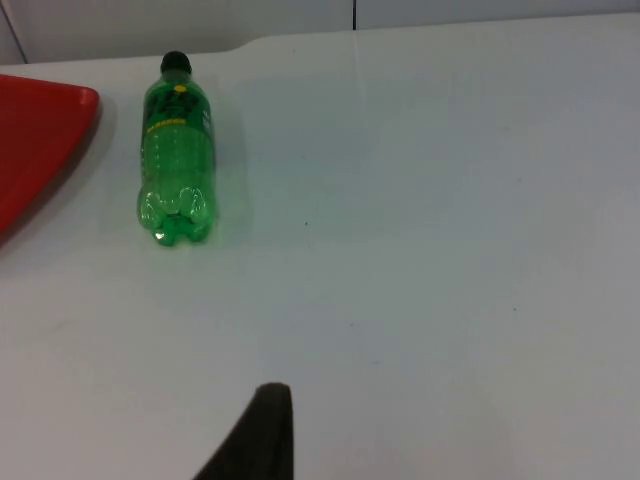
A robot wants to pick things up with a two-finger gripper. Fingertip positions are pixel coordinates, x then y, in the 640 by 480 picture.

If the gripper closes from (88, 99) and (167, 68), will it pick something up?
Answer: No

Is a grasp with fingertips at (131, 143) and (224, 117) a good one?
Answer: Yes

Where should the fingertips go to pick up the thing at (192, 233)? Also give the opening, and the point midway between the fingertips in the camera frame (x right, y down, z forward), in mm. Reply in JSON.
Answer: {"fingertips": [[135, 137], [223, 128]], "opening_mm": 81, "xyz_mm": [-129, -116, 568]}

